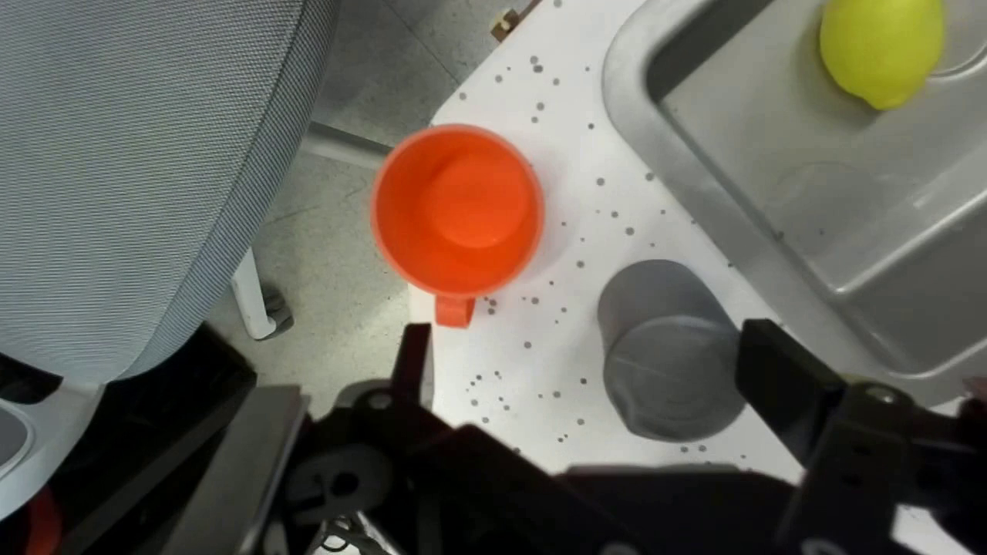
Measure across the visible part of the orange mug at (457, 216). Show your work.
Real size ≈ 5.7 cm
Edges: (392, 151), (516, 275)
Size in pixels = √((516 - 392)² + (275 - 151)²) = 175 px
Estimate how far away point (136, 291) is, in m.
0.38
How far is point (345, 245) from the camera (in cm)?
83.8
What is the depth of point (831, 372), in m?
0.13
